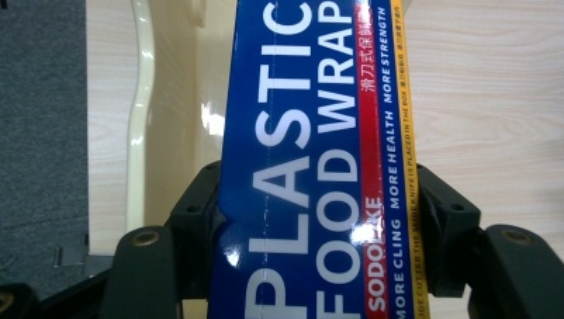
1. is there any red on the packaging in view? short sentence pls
Yes, there's a red stripe running along it.
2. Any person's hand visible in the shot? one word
No
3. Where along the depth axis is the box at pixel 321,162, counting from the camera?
8.5 centimetres
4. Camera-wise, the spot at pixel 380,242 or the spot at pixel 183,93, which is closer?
the spot at pixel 380,242
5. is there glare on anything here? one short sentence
Yes, there are bright reflections on the glossy blue surface.
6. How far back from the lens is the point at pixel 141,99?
18.2 centimetres
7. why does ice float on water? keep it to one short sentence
Ice is less dense than liquid water.
